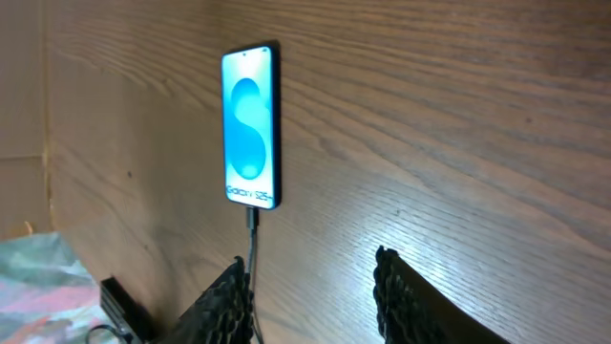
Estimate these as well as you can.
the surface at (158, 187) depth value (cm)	45.1
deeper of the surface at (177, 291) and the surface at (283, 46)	surface at (177, 291)
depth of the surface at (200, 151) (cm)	37.8
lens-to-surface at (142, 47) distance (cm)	43.3
